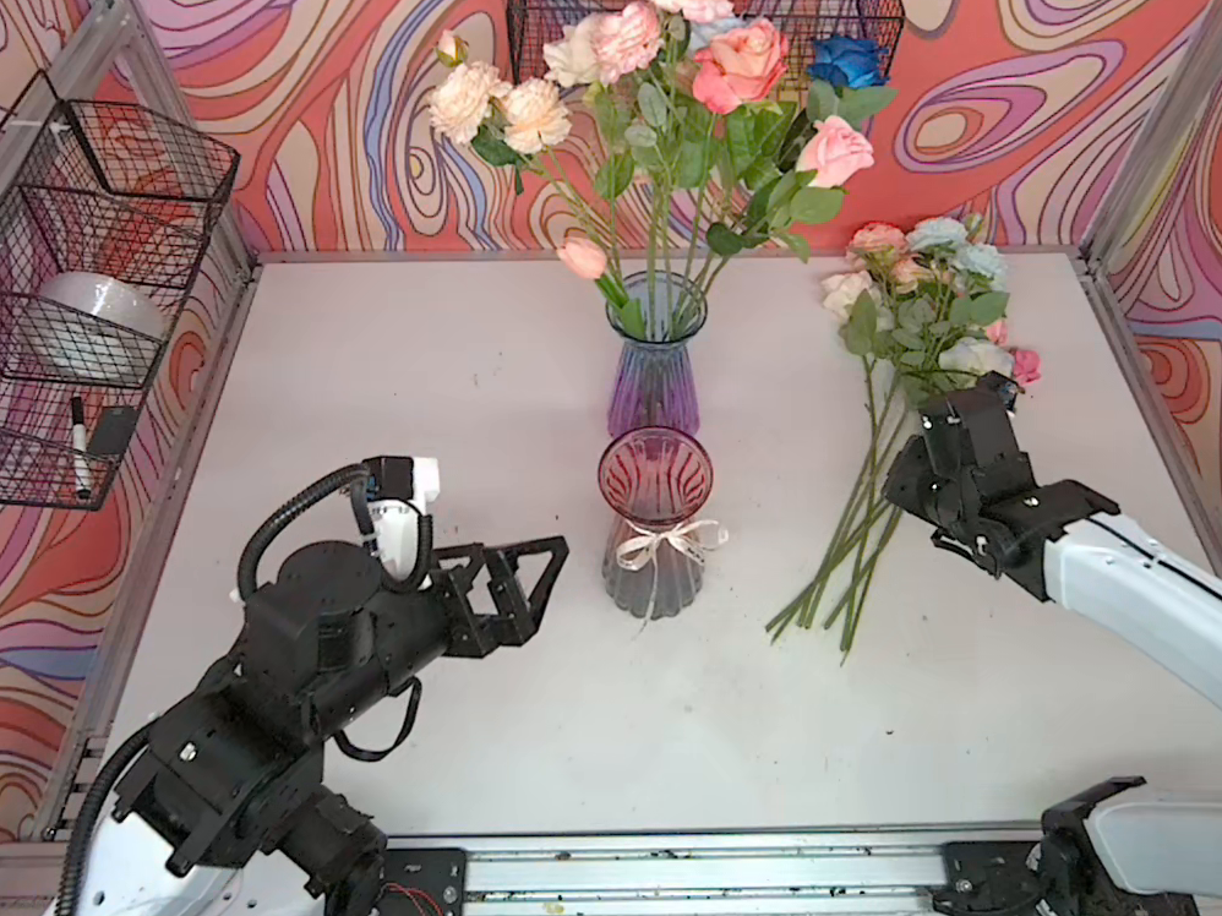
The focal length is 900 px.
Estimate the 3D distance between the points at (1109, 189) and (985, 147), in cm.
20.2
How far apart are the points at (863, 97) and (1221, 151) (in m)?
0.549
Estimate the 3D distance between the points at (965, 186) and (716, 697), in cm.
75.1
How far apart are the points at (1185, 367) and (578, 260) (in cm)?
79.1
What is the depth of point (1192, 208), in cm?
109.2
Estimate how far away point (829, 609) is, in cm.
91.3
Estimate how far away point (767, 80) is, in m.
0.736
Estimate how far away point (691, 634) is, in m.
0.899
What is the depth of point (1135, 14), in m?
1.027
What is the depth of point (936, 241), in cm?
115.1
